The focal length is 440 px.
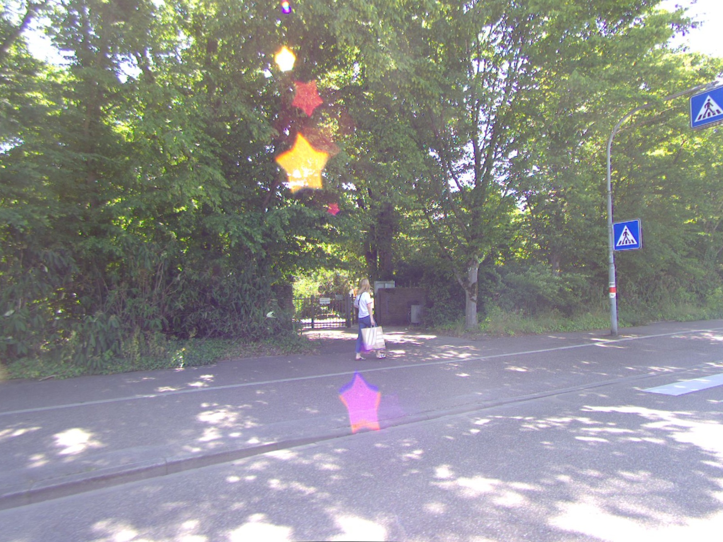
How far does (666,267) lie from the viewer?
22017 mm

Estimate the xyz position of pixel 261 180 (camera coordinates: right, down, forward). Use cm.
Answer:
(-264, -229, 1171)

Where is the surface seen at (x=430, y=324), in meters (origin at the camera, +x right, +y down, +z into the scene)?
(2.22, 1.68, 14.50)

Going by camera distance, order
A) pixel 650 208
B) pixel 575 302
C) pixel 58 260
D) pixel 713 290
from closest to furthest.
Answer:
pixel 58 260 → pixel 575 302 → pixel 650 208 → pixel 713 290

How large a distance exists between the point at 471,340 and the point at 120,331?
8.03 metres

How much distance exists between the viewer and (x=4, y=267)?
7.78 m

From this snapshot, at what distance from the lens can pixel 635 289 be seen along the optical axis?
745 inches

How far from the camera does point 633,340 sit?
1149 cm

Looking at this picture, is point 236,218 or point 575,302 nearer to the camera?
point 236,218

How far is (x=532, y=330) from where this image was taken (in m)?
13.0

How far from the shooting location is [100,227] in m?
9.49

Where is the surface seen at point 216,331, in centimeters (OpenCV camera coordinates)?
(-352, 141, 1070)

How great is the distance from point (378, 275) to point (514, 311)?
9.32m

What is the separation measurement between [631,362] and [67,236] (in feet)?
39.4

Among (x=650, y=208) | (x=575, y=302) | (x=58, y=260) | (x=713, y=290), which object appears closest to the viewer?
(x=58, y=260)

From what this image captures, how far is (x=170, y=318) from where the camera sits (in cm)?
1063

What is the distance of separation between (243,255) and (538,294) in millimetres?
9968

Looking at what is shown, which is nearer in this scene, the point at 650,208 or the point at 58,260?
the point at 58,260

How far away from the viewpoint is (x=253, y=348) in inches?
358

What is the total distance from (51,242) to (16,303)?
118 cm

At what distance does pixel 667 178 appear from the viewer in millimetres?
18115

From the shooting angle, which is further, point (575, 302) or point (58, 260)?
point (575, 302)

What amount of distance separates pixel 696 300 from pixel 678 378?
15.6 metres
